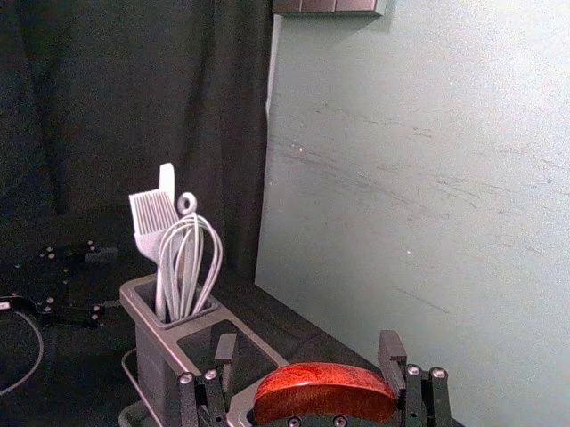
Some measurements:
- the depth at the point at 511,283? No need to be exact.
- Around 61cm.
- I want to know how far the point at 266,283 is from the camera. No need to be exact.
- Around 106cm.
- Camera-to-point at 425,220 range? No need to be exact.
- Around 70cm.
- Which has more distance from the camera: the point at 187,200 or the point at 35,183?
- The point at 35,183.
